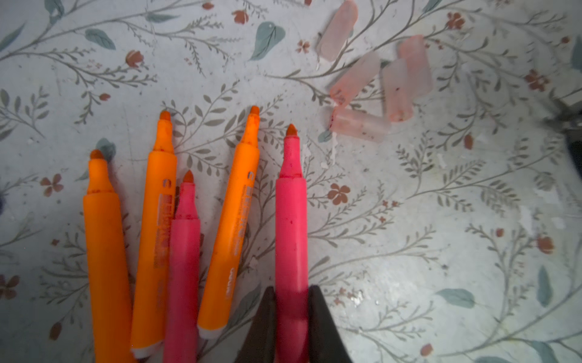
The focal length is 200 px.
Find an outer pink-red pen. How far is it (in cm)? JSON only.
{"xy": [292, 285], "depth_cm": 7.8}
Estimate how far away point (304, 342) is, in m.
0.08
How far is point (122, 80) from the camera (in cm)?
13.1
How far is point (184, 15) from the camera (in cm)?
14.1
